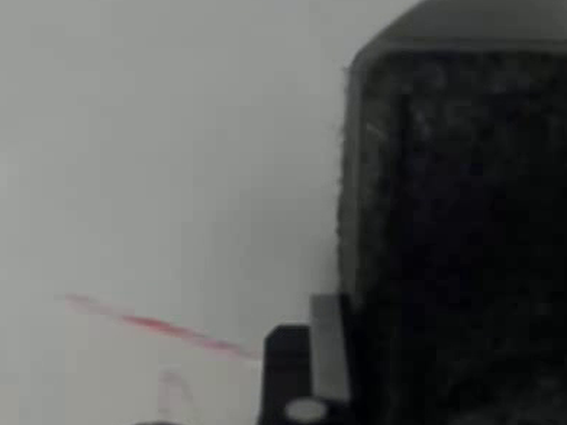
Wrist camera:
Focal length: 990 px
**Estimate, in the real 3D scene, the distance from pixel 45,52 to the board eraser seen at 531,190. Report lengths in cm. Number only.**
8.0

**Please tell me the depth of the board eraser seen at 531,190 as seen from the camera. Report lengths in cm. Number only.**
13.9

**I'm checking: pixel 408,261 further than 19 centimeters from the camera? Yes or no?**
No

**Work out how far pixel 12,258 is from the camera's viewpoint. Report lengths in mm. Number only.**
169

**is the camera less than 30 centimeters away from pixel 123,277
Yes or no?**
Yes

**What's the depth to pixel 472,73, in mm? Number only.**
135

